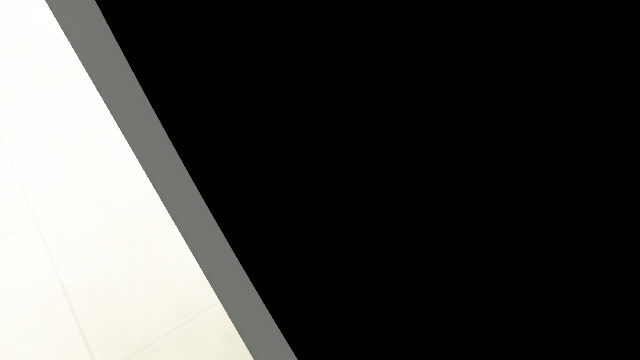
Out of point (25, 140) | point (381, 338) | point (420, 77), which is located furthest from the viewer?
point (25, 140)

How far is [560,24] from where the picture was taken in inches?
2.69

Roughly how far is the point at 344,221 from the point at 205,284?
59.5cm

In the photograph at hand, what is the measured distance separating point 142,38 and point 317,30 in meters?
0.226

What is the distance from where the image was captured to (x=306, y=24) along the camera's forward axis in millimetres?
138

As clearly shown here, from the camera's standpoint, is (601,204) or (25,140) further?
(25,140)

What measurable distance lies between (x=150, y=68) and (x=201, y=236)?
292 millimetres

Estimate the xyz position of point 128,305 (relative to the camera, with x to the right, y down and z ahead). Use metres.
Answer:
(-0.299, 0.196, 0.719)

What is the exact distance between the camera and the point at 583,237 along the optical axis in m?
0.085

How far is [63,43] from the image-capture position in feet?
3.352

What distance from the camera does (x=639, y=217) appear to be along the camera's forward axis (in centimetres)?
7.3

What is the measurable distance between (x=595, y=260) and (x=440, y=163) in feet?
0.131

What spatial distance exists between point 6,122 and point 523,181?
1.049 meters

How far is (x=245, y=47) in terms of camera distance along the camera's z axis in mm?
196

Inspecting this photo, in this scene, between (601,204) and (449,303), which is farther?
(449,303)

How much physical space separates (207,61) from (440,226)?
18.7cm

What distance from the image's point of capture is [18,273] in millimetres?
743

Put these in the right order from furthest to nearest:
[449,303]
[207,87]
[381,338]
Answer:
[207,87] > [381,338] > [449,303]

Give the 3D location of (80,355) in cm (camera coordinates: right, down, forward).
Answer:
(-35.3, 25.9, 67.9)

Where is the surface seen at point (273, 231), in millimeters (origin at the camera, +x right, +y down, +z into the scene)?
(-24, 27, 242)

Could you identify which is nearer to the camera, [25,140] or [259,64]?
[259,64]

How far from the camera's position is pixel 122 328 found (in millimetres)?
701

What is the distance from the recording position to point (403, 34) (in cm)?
10.1
